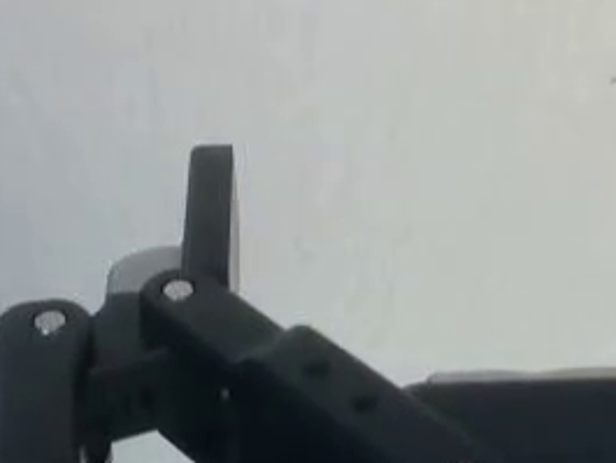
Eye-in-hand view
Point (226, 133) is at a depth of 553 mm.
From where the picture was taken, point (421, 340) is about 619 mm away.
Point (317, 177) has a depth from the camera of 567 mm.
